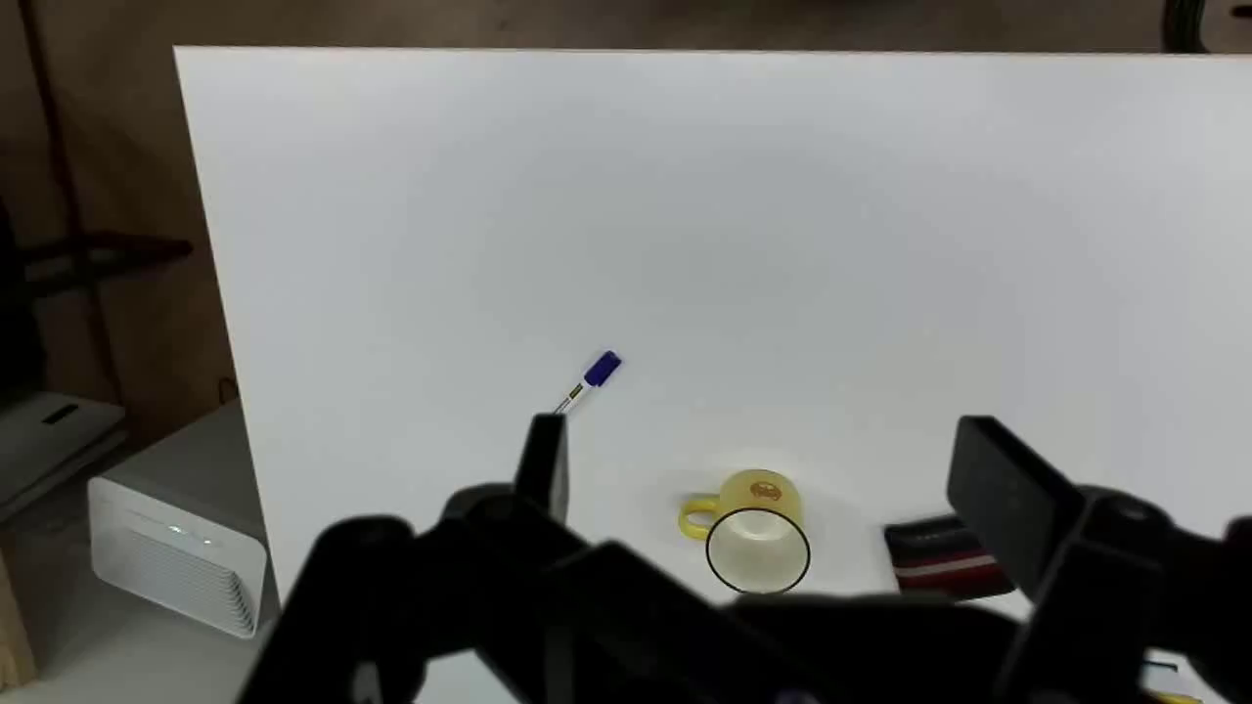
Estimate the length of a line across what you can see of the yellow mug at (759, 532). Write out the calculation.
Real size ~ 10.1 cm
Edges: (708, 562), (801, 509)
Apparent size = sqrt((801 - 708)**2 + (562 - 509)**2) = 107 px
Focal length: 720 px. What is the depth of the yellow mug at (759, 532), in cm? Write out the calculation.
Distance from the camera = focal length * real size / apparent size = 720 * 10.1 / 107 = 68.0 cm
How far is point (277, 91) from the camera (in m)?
0.694
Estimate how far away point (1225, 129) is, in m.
0.556
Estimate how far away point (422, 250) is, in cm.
72.3
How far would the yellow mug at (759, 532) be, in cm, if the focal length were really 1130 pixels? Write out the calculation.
Distance from the camera = focal length * real size / apparent size = 1130 * 10.1 / 107 = 106.7 cm
